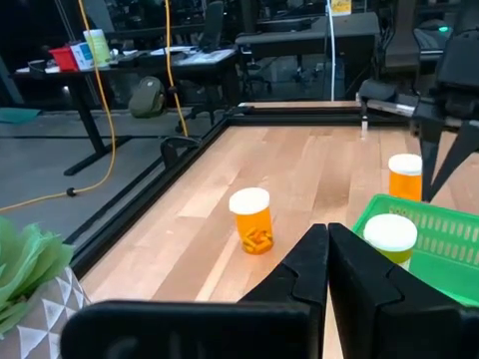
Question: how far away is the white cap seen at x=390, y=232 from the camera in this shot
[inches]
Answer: 11.3 in

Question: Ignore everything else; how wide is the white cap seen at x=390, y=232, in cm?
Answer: 4.6 cm

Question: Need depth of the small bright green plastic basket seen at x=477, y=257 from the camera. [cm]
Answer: 32.8 cm

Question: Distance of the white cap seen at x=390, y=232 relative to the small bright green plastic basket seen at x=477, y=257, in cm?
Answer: 11.5 cm

